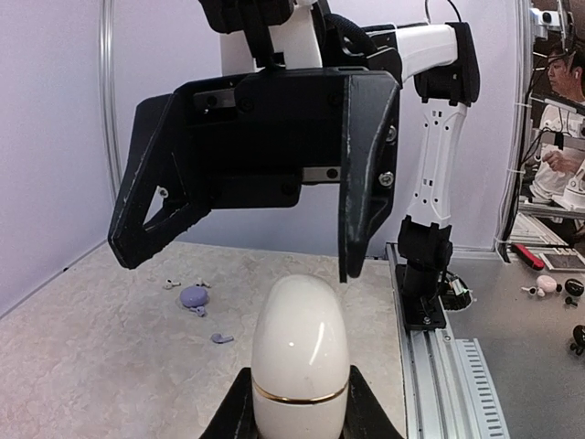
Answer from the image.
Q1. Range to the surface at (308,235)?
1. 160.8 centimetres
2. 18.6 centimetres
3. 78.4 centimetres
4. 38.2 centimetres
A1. 3

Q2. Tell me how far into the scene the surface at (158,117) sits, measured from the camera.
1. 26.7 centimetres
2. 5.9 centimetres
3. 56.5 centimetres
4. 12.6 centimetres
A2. 4

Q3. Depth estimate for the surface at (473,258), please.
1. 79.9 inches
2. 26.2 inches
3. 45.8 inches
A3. 2

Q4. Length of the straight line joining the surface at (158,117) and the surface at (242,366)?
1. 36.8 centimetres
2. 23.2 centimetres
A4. 1

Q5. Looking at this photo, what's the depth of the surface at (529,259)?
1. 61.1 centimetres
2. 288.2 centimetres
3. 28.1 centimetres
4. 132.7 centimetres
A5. 1

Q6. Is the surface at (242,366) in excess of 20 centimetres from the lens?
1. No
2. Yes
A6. 2

